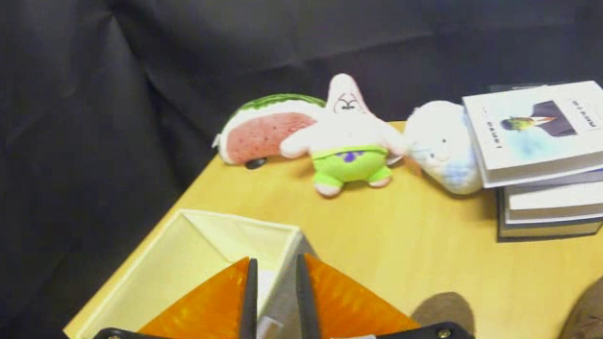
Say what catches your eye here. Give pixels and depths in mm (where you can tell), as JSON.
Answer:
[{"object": "cream fabric storage box", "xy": [190, 256], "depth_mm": 425}, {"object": "watermelon-slice plush", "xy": [264, 130], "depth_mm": 640}, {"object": "brown suede shoe", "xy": [583, 328]}, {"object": "table", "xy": [421, 247], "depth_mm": 422}, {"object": "pink star plush", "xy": [346, 139], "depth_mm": 503}, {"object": "white plush", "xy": [443, 146], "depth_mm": 437}]

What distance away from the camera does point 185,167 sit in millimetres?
1123

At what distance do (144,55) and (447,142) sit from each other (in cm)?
92.5

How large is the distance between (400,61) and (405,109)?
0.132m

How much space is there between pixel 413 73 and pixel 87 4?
997 millimetres

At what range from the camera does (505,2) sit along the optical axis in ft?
1.417

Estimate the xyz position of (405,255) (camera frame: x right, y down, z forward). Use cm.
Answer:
(14.8, 14.4, 42.0)

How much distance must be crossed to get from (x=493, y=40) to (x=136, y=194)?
1.122 meters

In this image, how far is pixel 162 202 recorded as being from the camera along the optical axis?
1.054 meters

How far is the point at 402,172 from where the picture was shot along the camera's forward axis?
55.4 cm

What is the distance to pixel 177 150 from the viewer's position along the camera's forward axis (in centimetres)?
108.5

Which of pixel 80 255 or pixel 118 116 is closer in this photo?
pixel 80 255

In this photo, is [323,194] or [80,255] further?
[80,255]

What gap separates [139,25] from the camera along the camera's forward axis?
77.8cm

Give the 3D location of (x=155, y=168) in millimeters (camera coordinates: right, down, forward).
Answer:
(-509, 6, 1024)

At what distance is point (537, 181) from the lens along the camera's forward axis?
1.048 feet

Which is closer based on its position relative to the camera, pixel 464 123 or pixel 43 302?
pixel 464 123

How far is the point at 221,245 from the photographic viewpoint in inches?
17.45
